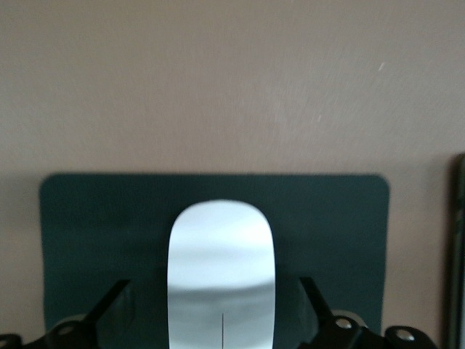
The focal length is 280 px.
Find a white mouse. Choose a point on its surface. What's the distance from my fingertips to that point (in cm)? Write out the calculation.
Where the fingertips would meet: at (217, 284), depth ≈ 16.4 cm
White mouse: at (221, 270), depth ≈ 15.9 cm
Ahead = object depth - fingertip depth = 15.9 - 16.4 = -0.5 cm
Right of the fingertips ≈ 0.3 cm
Down from the fingertips ≈ -1.0 cm
Straight-line distance = sqrt(ahead^2 + right^2 + down^2) = sqrt((-0.5)^2 + 0.3^2 + (-1.0)^2) = 1.2 cm
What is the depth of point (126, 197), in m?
0.160
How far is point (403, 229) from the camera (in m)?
0.181
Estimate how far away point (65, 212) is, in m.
0.157
